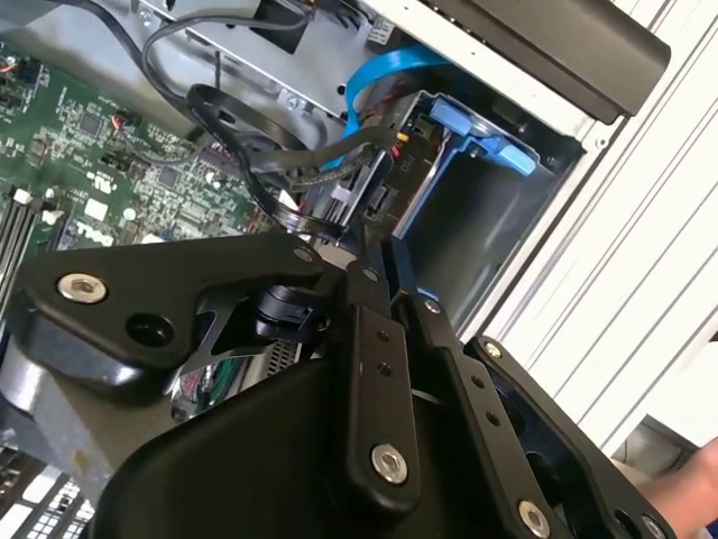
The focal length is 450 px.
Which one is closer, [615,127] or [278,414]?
[278,414]

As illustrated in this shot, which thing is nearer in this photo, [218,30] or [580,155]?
[580,155]

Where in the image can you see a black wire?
(290,160)

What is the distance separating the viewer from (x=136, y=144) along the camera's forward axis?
0.304 m

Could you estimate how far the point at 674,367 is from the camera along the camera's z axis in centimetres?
40.0

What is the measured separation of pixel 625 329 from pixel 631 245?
0.077 meters

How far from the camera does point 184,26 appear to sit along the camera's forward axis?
0.213 meters

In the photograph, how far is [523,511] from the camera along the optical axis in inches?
2.58

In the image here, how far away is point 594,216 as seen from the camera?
351 mm

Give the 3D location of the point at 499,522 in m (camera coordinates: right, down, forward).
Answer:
(0.021, 0.037, 0.064)

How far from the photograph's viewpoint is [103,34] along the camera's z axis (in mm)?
293

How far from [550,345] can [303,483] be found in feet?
1.205

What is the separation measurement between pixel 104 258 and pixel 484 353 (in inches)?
3.55

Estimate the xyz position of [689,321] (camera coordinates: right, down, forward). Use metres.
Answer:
(0.291, 0.047, 0.384)

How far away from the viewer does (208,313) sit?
0.307ft

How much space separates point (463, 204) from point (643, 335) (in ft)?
0.783

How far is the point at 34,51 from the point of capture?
0.293 metres

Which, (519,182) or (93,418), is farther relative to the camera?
(519,182)
